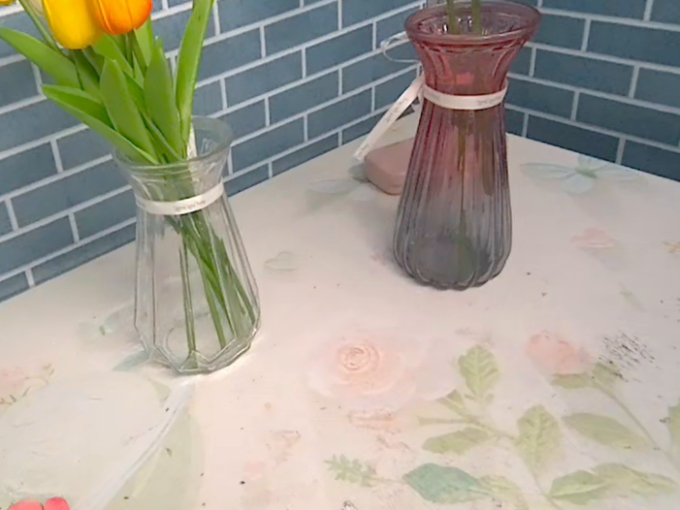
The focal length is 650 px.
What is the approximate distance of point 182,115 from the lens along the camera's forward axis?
1.473 feet

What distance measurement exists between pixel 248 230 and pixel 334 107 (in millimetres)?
270

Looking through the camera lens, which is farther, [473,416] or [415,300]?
[415,300]

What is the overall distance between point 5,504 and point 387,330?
13.05 inches

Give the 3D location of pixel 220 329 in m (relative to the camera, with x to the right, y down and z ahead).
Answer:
(-0.101, 0.058, 0.523)

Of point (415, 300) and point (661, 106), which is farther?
point (661, 106)

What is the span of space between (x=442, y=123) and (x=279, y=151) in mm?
333

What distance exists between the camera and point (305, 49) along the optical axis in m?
0.84

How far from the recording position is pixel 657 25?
2.624 ft

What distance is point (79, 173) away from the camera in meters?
0.66

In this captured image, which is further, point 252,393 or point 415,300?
point 415,300

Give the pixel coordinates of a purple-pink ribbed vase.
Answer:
(458, 172)

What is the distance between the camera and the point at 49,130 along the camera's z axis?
0.62m

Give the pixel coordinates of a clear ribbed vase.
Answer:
(191, 273)

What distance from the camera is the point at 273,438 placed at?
0.48 meters

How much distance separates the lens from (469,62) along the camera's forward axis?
535mm

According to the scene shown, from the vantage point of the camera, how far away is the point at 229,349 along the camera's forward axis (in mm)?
537

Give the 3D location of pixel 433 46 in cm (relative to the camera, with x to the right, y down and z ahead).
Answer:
(6.5, -15.1, 53.3)

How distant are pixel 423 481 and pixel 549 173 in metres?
0.46
